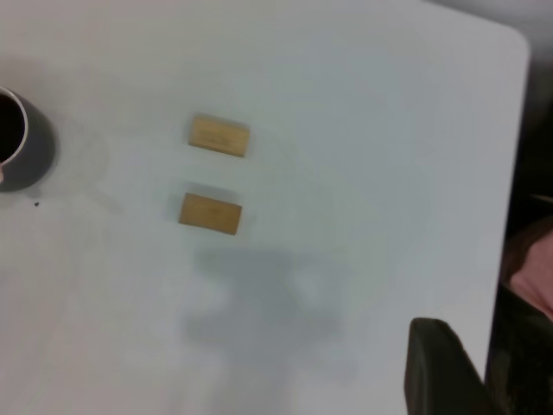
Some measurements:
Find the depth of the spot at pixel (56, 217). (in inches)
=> 21.4
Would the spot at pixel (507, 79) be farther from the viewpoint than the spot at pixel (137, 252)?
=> Yes
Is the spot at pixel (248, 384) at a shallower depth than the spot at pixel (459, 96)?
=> Yes
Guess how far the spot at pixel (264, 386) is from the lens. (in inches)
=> 22.3
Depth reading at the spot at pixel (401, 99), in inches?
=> 24.9
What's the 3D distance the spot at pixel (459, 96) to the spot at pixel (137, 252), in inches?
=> 16.7
